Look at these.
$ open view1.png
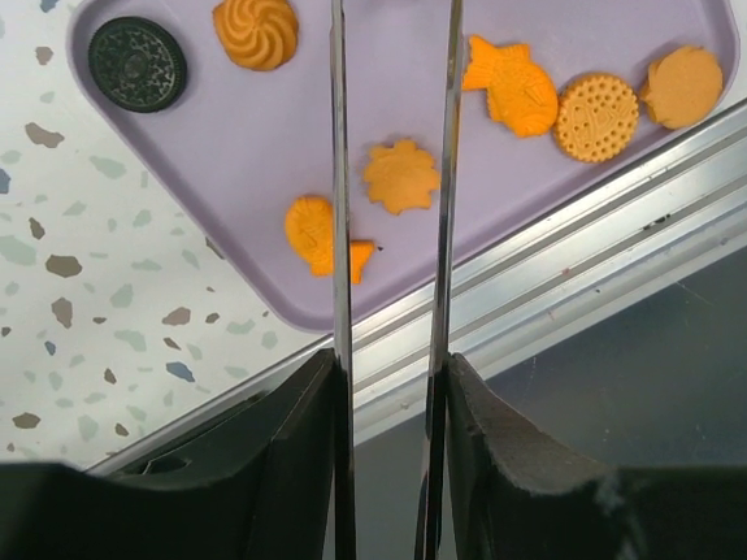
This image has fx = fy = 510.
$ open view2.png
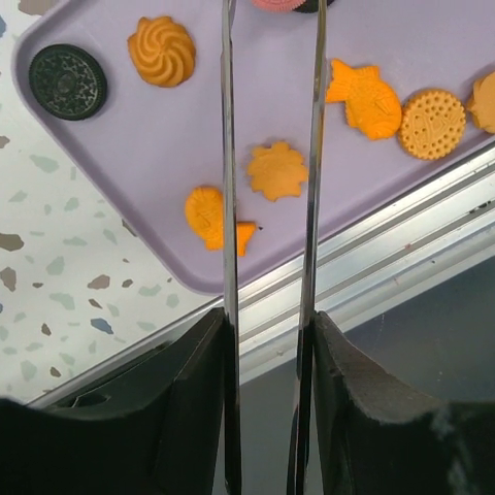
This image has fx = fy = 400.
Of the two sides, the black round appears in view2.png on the left.
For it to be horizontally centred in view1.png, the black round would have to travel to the right.
